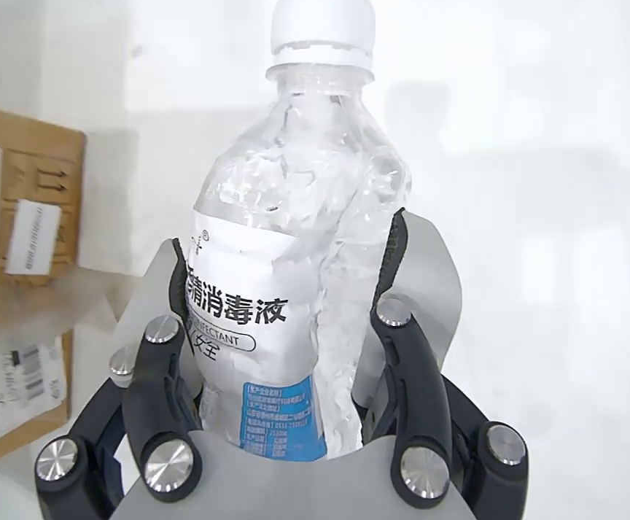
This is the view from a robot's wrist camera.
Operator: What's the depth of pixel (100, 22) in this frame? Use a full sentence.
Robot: The distance from the camera to pixel (100, 22) is 9.5 in.
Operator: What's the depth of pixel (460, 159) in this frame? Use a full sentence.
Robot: The distance from the camera to pixel (460, 159) is 6.8 in.
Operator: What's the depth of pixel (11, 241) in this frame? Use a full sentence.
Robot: The distance from the camera to pixel (11, 241) is 8.9 in.
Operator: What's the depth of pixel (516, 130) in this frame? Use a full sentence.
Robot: The distance from the camera to pixel (516, 130) is 6.4 in.
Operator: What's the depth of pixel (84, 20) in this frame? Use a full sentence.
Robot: The distance from the camera to pixel (84, 20) is 9.7 in.
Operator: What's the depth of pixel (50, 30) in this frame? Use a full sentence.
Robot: The distance from the camera to pixel (50, 30) is 10.2 in.
